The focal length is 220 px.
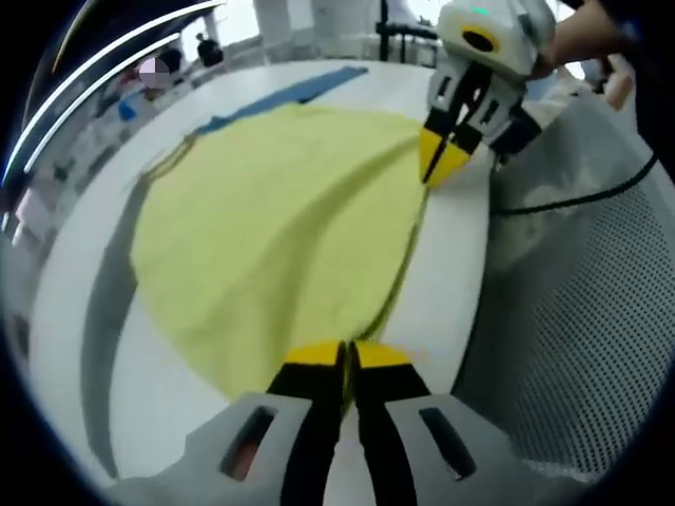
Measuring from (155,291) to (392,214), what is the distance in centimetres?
22.4

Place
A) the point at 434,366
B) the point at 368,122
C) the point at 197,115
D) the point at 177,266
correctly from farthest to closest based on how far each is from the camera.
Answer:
the point at 197,115, the point at 368,122, the point at 177,266, the point at 434,366

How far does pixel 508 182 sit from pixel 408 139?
0.128 metres

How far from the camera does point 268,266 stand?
158mm

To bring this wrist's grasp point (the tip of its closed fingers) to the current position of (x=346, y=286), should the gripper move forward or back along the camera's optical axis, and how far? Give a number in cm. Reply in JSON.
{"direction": "forward", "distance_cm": 2.3}

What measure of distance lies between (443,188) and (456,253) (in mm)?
72

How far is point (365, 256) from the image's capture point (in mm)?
159

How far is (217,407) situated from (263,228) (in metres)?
0.146

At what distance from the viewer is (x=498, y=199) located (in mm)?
189

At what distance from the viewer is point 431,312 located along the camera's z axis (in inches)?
5.33

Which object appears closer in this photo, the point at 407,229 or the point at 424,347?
the point at 424,347

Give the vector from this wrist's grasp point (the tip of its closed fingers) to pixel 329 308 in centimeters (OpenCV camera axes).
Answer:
(-0.8, -1.1, 1.5)

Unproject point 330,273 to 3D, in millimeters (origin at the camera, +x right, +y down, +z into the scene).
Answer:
(-11, 19, 153)

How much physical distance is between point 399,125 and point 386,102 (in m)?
0.094

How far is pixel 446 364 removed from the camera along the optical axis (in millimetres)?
116

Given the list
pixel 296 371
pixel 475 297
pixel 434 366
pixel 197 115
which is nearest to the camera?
pixel 296 371

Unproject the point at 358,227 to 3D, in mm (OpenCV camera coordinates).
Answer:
(9, -15, 173)

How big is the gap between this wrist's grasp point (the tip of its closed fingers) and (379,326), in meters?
0.025

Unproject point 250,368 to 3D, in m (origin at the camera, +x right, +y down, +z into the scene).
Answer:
(-0.061, 0.078, 0.119)

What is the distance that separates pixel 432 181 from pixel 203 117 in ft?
1.724

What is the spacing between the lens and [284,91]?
15.18 inches

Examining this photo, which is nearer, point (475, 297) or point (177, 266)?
point (475, 297)

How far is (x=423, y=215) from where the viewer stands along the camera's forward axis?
0.178m

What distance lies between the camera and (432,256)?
0.157 metres

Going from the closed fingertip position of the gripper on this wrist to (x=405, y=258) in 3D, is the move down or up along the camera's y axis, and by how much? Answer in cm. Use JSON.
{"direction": "up", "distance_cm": 4.2}

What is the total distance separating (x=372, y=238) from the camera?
16.7cm

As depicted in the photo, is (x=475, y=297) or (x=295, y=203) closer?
(x=475, y=297)
